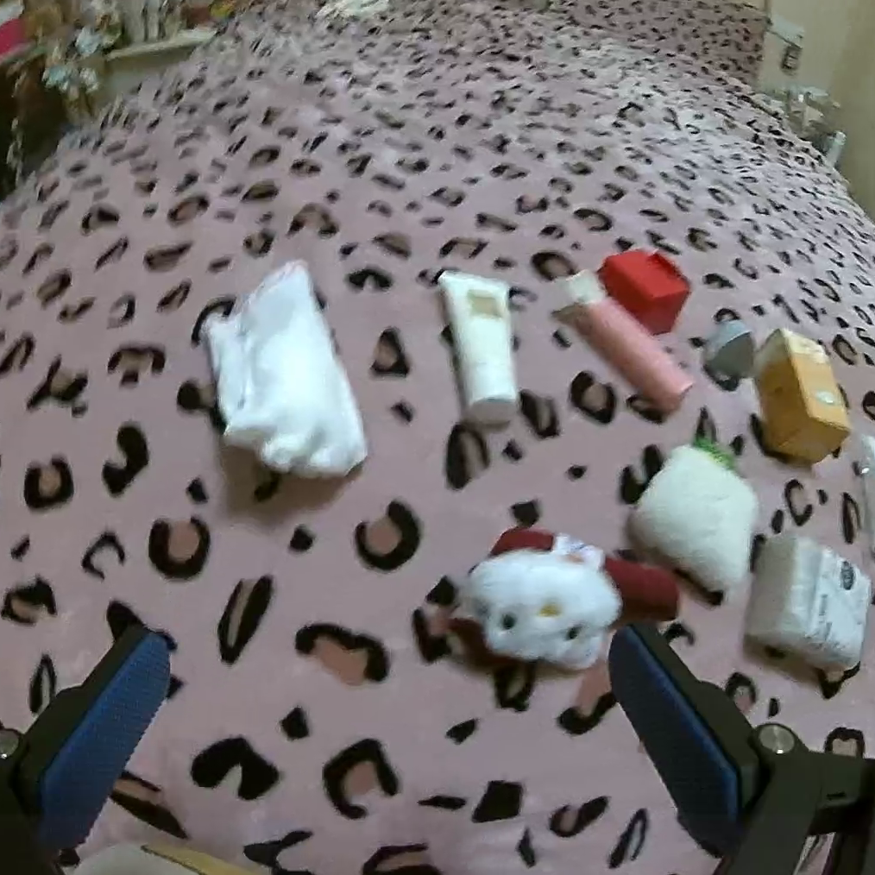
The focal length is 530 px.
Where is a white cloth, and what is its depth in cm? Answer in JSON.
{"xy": [286, 405], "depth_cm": 22.3}
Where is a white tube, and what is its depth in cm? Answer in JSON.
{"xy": [479, 303], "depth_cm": 30.6}
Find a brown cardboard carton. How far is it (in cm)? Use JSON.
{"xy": [800, 397], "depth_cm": 26.0}
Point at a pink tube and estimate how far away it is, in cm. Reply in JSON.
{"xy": [627, 346], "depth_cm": 29.5}
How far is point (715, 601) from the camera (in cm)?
24.4
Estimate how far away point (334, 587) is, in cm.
24.3
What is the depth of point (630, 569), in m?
0.220
